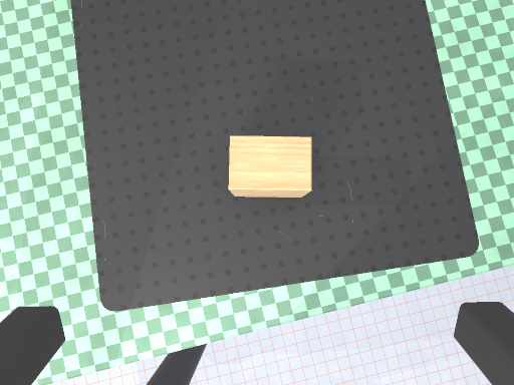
[request] If I'm the end effector, what's the offset to pixel (45, 85) from my fingertips in meters?
[reply] 0.250 to the left, 0.067 up and 0.323 forward
[request] I need to line up with pixel (440, 65). How far sideways in meters?
[reply] 0.216 to the right
[request] pointing line of jaws within 0.023 meters of the block at (270, 165)
Yes or no?
[reply] yes
[request] Compute the up-down displacement of pixel (440, 65) from the gripper's pointing axis in the gripper's frame. (Unit: meters)
[reply] 0.090 up
[request] For alignment with pixel (2, 271), would you move the gripper left or right?
[reply] left
